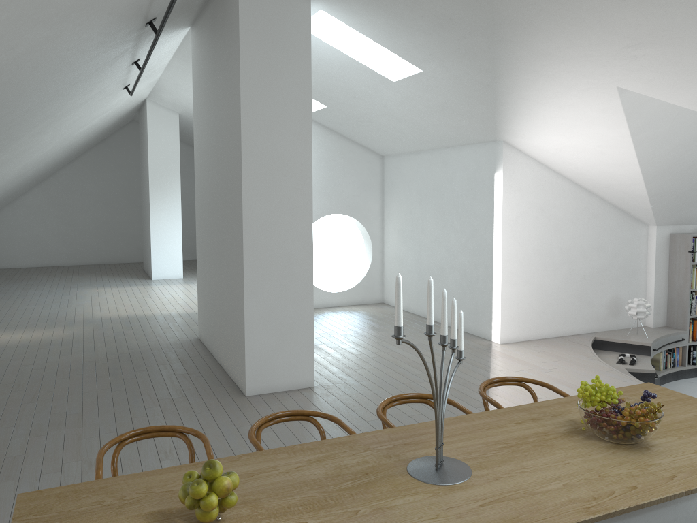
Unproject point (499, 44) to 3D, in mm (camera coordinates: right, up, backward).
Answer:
(1337, 1754, -5327)

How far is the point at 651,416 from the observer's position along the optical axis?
103 inches

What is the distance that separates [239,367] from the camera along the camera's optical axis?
19.8 feet

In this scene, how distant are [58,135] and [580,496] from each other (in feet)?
30.7

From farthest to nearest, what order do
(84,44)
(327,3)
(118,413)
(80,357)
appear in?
1. (80,357)
2. (327,3)
3. (118,413)
4. (84,44)

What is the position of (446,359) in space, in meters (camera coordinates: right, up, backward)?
(1.15, -1.36, -7.11)

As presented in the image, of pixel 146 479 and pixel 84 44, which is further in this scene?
pixel 84 44

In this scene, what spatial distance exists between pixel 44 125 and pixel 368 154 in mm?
5118

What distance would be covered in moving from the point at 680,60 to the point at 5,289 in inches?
504

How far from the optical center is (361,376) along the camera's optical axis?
6.43m

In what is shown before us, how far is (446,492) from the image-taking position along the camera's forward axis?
230cm

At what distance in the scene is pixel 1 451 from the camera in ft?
15.0

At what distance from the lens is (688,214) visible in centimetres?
849

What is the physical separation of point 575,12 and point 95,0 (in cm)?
339

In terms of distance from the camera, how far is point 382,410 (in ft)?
11.5

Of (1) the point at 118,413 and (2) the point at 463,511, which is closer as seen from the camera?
(2) the point at 463,511

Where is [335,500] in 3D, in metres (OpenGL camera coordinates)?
(-0.05, -0.95, -2.24)

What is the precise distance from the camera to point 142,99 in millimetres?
13233

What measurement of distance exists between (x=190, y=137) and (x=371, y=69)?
10.8 m

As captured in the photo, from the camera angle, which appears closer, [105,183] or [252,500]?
[252,500]

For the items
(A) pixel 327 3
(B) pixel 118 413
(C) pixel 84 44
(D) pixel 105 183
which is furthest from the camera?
(D) pixel 105 183

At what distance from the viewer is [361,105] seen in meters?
8.39

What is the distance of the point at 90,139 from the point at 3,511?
39.8 ft
